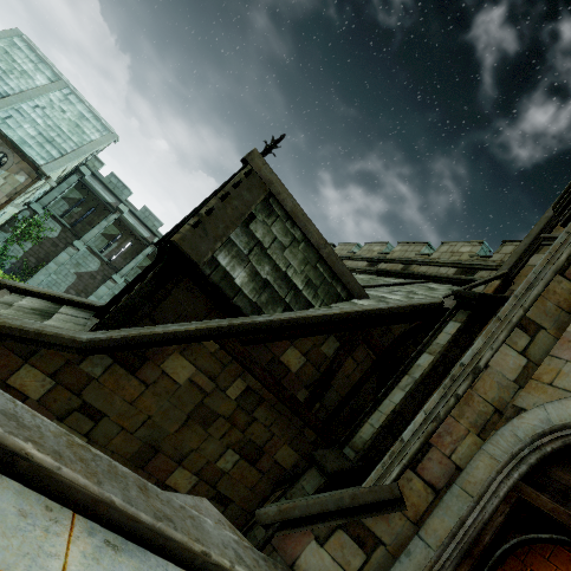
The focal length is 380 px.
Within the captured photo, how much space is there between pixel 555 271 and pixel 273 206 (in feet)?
21.3

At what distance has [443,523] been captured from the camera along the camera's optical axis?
4105 mm

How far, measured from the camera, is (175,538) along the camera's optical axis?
3.22 m

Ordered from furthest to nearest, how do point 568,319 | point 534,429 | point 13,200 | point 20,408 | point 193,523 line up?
point 13,200 → point 568,319 → point 534,429 → point 193,523 → point 20,408

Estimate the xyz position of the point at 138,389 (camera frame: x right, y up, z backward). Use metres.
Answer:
(-2.73, -1.99, -7.30)

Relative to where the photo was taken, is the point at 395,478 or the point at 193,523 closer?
the point at 193,523

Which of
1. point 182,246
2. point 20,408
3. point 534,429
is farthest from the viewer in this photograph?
point 182,246

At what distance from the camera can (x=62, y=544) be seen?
2602 millimetres

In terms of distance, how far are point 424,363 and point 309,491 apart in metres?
3.67

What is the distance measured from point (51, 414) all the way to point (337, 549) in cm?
535

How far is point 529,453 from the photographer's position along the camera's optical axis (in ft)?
13.3

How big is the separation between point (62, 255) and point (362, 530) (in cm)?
3339

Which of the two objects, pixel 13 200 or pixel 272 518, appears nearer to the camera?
pixel 272 518

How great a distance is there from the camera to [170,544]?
3.19m

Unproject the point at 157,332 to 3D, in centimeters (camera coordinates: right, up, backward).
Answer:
(-230, -90, -712)

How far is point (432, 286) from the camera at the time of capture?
13627 millimetres

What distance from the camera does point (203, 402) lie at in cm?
778

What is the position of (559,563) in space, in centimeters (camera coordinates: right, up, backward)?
(679, -688, -827)

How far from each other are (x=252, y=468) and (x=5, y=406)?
6.31m

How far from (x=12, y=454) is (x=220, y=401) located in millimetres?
5361

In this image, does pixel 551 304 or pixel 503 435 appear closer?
pixel 503 435

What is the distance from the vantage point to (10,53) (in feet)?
94.7

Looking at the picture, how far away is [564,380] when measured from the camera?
14.6 feet
